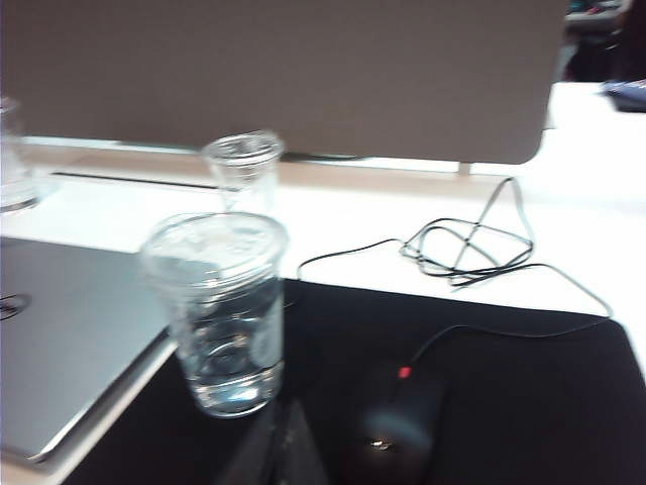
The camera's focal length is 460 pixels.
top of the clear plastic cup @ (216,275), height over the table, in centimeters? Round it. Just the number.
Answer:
13
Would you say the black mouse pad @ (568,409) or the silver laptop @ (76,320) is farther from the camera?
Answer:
silver laptop
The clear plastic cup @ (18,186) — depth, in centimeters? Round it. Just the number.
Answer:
66
